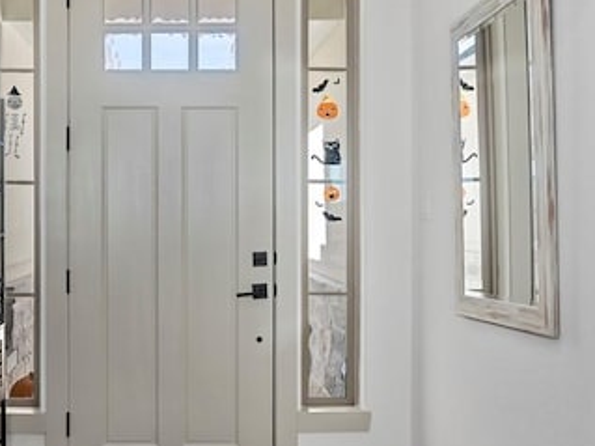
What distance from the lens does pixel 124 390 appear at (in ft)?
12.4

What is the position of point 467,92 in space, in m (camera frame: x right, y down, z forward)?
(0.60, -0.47, 3.19)

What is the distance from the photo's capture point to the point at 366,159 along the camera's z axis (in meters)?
3.98

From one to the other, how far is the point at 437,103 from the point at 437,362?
1.07 metres

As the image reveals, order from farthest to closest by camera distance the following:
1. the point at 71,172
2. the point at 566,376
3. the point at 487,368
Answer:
the point at 71,172 > the point at 487,368 > the point at 566,376

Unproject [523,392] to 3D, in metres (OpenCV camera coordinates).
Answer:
(0.69, 0.53, 2.75)

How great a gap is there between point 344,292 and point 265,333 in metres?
0.43

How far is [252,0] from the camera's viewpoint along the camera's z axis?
3.92 m

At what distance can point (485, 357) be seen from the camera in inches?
120

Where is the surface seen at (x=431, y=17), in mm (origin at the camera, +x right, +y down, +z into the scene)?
(555, -862, 3696)

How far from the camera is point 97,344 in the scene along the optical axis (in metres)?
3.78

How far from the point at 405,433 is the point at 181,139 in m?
1.70

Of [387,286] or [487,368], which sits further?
[387,286]

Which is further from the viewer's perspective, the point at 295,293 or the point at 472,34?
the point at 295,293

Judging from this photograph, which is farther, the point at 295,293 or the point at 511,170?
the point at 295,293

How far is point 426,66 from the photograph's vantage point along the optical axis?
377cm

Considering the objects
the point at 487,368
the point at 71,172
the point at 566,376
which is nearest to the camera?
the point at 566,376

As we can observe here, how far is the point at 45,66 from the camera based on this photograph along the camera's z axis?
376 centimetres

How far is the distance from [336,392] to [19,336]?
150 centimetres

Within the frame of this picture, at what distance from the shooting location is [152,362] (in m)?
3.82

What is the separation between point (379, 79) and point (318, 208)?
2.13ft

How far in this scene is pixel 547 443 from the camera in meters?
2.58

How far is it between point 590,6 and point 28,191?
98.5 inches
